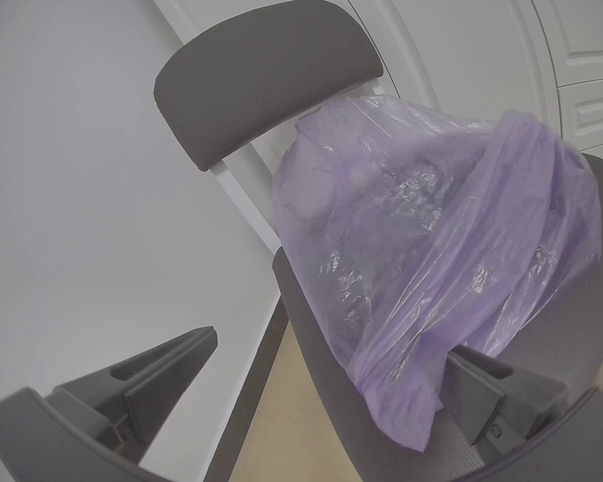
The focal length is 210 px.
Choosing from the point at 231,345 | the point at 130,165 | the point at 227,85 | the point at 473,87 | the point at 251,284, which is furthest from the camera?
the point at 251,284

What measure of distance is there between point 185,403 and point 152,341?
190mm

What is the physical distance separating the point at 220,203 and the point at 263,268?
28.9cm

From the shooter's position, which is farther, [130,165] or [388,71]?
[130,165]

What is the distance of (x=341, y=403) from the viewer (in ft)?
0.390

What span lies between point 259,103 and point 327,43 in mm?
167

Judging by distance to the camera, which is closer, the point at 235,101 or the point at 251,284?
the point at 235,101

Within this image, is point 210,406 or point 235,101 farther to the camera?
point 210,406

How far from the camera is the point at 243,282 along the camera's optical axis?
0.699 m

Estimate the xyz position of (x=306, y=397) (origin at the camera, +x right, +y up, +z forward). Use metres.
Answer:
(0.011, -0.470, 0.537)

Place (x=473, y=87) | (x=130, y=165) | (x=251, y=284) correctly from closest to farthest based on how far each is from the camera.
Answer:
1. (x=473, y=87)
2. (x=130, y=165)
3. (x=251, y=284)

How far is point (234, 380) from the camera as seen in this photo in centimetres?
56.2

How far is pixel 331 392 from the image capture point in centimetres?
13.0

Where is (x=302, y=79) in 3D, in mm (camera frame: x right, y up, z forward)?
(-1, 254, 272)

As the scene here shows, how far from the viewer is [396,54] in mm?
301

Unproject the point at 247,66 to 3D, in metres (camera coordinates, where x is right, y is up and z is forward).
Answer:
(-0.084, 0.258, 0.243)

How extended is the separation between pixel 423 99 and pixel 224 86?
397 millimetres

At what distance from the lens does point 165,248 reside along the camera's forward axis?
1.643 feet

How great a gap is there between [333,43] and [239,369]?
2.801 feet

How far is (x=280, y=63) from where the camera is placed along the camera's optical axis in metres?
0.254

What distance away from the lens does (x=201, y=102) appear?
241mm

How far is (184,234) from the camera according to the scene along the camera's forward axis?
0.558m

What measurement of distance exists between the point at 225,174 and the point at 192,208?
0.356m
